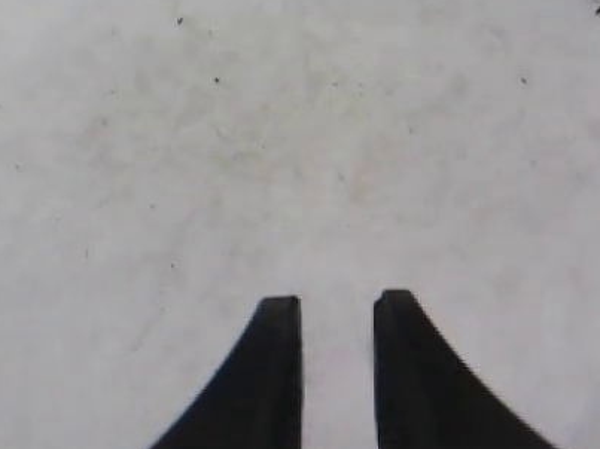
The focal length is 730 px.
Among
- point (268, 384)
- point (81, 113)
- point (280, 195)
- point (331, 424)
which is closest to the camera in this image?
point (268, 384)

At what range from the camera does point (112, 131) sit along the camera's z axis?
32.2 cm

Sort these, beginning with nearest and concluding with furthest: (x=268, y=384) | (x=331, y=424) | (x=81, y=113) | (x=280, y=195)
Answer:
(x=268, y=384)
(x=331, y=424)
(x=280, y=195)
(x=81, y=113)

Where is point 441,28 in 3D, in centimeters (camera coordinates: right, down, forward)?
(5.7, -7.8, 28.5)

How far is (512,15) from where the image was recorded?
275 mm

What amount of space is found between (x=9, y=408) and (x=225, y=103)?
0.454 feet

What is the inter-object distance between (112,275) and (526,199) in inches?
5.91

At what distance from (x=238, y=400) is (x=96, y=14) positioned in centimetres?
33.2

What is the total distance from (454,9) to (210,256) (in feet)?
0.456

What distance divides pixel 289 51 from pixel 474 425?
9.73 inches

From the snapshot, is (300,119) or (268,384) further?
(300,119)

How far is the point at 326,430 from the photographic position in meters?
0.213

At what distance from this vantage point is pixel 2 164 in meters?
0.337

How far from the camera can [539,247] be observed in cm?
21.9

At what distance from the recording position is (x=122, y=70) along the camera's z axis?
345 millimetres

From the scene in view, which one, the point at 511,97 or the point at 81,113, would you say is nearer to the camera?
the point at 511,97

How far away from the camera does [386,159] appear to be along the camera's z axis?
259 millimetres

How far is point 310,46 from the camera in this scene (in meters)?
0.307

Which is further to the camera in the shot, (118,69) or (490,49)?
(118,69)

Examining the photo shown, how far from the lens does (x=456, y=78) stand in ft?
0.880

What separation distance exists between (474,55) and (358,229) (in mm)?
84

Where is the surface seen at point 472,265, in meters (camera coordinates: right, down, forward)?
(0.053, 0.013, 0.224)

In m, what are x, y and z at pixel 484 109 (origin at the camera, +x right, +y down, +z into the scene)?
(0.066, -0.041, 0.255)
